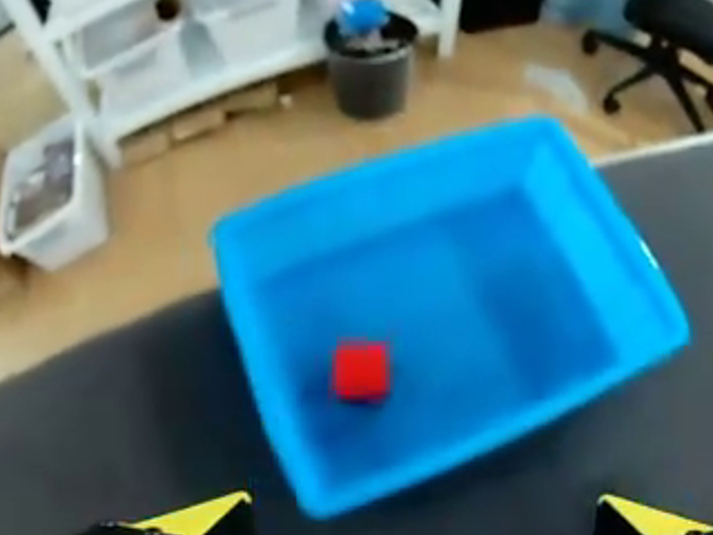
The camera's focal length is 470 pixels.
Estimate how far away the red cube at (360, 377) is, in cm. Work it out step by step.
Real size ≈ 3.2 cm
Edges: (360, 342), (360, 400)
Apparent size = 400 − 342 = 58 px
Distance from the camera = focal length × real size ÷ apparent size = 470 × 3.2 ÷ 58 = 25.9 cm
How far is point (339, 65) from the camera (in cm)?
105.3
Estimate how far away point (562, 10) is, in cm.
140.4
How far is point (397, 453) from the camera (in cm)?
27.8
